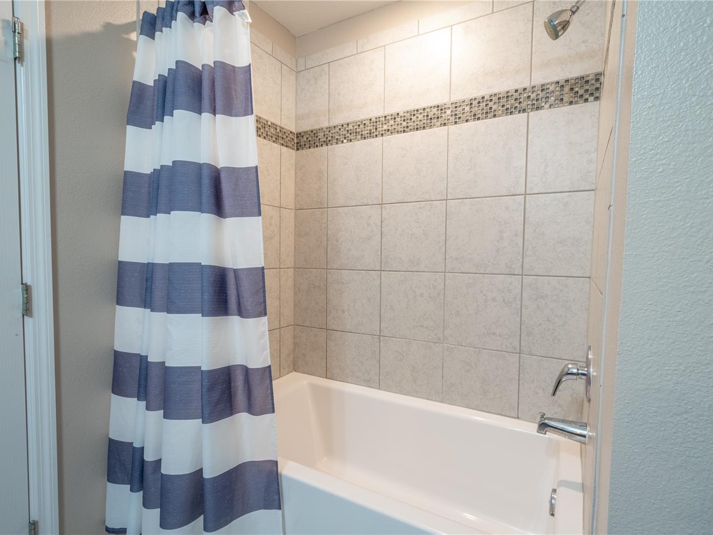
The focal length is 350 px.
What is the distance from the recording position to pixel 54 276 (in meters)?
1.07

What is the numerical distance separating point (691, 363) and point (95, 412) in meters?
1.54

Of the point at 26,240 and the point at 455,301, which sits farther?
the point at 455,301

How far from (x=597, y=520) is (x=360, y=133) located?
5.66 feet

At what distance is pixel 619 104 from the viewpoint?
20.4 inches

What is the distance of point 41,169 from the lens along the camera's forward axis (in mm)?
1016

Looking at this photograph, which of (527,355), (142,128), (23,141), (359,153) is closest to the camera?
(23,141)

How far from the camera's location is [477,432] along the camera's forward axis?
5.08 ft

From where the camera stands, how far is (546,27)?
3.58ft

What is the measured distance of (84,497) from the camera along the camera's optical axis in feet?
3.78

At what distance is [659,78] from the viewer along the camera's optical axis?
366mm

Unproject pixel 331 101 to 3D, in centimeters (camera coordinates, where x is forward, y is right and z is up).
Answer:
(191, -14, 92)

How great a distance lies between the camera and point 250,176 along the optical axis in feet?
3.64

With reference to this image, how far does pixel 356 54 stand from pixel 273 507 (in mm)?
2068

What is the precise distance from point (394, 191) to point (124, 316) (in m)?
1.27

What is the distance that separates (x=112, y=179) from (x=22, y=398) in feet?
2.41

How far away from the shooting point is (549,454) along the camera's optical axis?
140 cm

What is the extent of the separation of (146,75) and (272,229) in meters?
0.88

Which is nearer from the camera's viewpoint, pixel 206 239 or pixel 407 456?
pixel 206 239

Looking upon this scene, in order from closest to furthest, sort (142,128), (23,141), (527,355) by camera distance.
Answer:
(23,141)
(142,128)
(527,355)

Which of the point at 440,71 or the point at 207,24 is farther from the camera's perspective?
the point at 440,71

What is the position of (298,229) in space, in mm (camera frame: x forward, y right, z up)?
(2039, -347, 228)

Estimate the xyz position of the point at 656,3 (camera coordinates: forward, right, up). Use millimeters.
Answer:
(364, 310, 274)
